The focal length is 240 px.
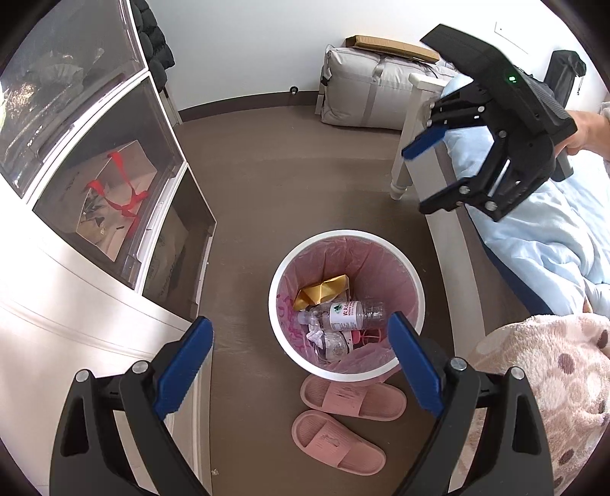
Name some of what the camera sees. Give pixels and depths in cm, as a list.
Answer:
- gold wrapper (323, 291): 49.0 cm
- pink-lined bin (415, 290): 36.5 cm

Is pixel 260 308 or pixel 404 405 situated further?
pixel 260 308

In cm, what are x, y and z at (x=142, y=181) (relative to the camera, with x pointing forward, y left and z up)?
(45.3, 38.5, 17.8)

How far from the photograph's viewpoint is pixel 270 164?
92.5 centimetres

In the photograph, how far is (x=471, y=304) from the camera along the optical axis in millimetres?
325

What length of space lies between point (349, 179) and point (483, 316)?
714 mm

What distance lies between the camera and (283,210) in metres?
0.81

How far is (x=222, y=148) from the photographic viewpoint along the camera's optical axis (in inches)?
39.61

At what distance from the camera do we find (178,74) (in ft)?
2.96

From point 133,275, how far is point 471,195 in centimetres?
51.9

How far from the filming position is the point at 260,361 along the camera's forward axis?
57.6cm

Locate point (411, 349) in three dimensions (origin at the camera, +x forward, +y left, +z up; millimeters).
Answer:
(82, -44, -38)

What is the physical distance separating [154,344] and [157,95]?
517 mm

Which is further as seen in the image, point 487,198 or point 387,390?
point 387,390

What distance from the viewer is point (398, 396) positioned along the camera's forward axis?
0.48 metres

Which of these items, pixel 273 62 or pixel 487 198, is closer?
pixel 487 198

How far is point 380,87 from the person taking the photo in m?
0.75

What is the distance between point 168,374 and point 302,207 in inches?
30.36
